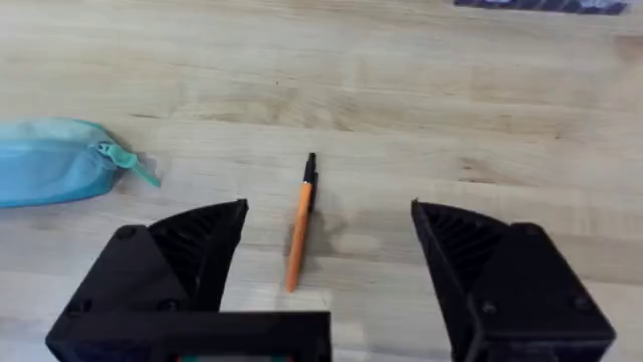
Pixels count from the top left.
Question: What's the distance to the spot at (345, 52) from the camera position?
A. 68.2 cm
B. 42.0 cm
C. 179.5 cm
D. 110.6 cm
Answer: B.

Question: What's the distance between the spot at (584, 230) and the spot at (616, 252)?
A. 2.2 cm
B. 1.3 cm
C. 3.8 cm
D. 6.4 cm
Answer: C.

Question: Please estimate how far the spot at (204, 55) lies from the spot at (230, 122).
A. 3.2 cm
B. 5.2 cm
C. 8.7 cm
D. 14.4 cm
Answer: C.

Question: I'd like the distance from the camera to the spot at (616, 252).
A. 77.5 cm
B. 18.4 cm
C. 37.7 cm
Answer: C.

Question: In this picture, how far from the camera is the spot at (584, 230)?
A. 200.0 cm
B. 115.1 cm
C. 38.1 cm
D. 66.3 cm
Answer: C.

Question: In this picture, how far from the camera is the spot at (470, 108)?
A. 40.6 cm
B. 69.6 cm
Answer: A.

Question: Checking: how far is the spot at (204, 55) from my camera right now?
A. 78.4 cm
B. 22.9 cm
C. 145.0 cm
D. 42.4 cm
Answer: D.

